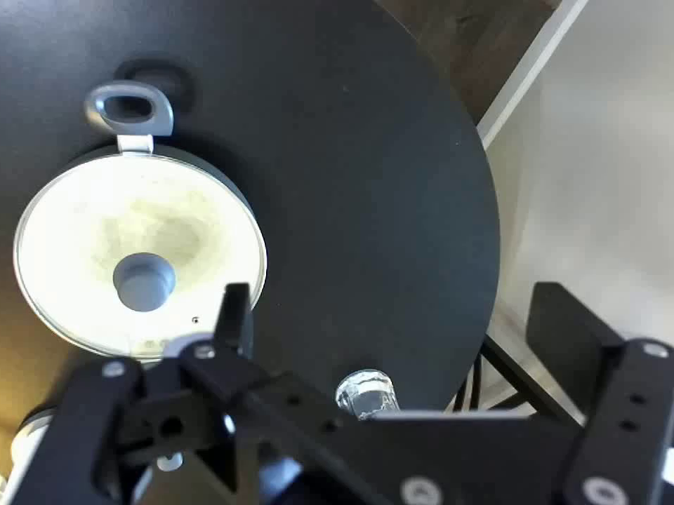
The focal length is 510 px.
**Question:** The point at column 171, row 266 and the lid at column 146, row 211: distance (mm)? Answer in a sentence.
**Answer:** The lid at column 146, row 211 lies at a distance from the point at column 171, row 266 of about 80 mm.

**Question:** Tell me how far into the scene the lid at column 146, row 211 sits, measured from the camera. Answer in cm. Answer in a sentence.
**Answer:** Measured from the camera, the lid at column 146, row 211 is 60.2 cm away.

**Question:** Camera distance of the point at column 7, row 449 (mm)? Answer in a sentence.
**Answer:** Seen from the camera, the point at column 7, row 449 lies at a depth of 738 mm.

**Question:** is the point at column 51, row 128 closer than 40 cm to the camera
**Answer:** no

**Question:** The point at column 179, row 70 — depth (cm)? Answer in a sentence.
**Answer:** From the viewpoint of this photo, the point at column 179, row 70 is 53.9 cm away.

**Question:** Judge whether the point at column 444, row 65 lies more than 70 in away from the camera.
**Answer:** no

